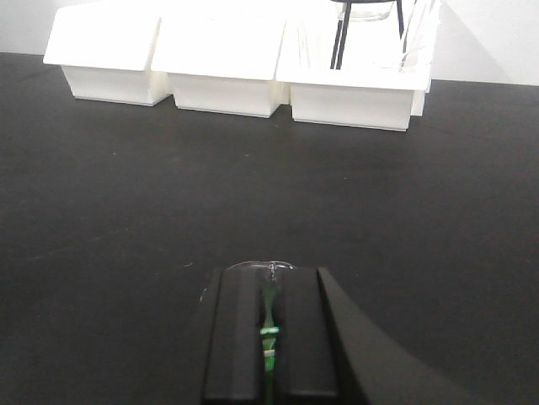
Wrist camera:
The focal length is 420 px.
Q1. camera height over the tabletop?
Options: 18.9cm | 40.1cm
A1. 18.9cm

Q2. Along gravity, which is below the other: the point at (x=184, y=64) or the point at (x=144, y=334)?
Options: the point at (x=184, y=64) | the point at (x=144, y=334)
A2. the point at (x=144, y=334)

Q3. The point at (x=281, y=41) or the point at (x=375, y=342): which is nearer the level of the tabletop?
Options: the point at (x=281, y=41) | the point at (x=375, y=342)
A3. the point at (x=281, y=41)

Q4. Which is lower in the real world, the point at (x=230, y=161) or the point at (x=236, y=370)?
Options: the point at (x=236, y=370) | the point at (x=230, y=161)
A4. the point at (x=230, y=161)

